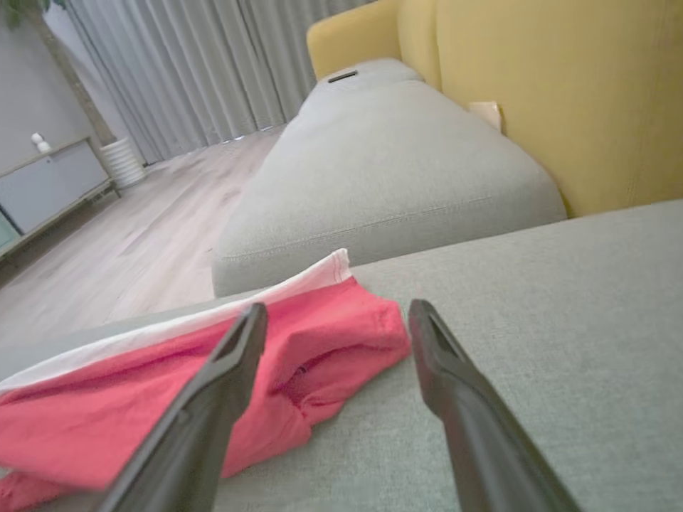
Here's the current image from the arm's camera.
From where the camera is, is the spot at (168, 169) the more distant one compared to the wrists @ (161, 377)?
Yes
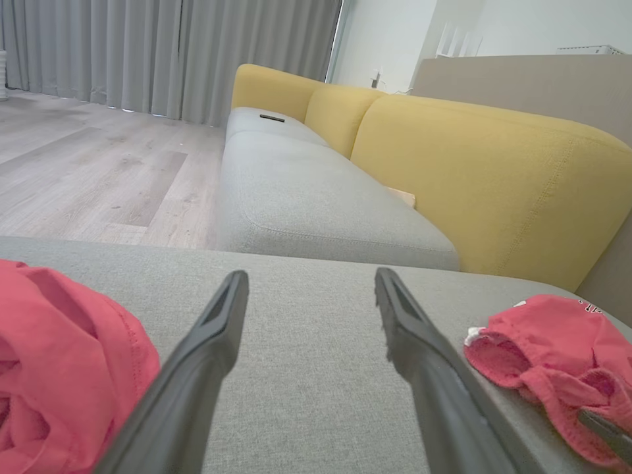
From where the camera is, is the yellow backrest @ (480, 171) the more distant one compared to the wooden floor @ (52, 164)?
No
